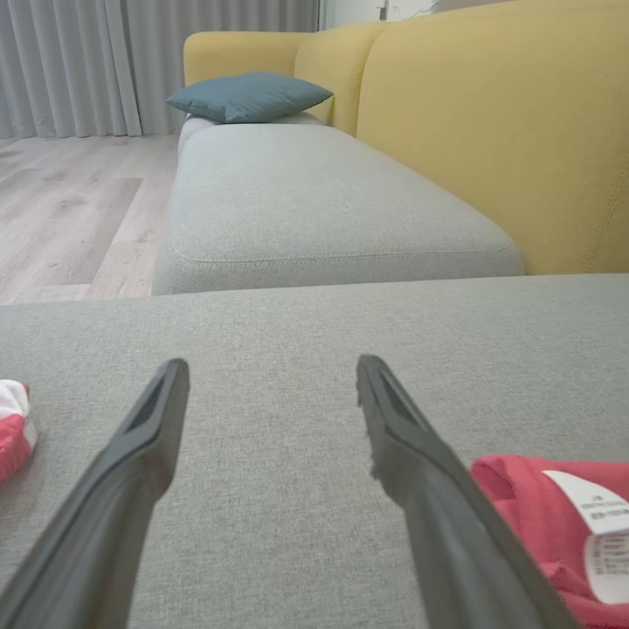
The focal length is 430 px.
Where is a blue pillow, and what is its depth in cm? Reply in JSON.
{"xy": [257, 97], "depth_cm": 152.0}
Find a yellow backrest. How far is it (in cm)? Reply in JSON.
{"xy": [610, 119], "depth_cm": 53.2}
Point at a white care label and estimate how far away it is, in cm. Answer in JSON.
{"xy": [618, 553], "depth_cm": 16.8}
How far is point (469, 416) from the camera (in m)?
0.260
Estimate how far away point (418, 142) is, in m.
1.034
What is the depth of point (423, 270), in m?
0.606
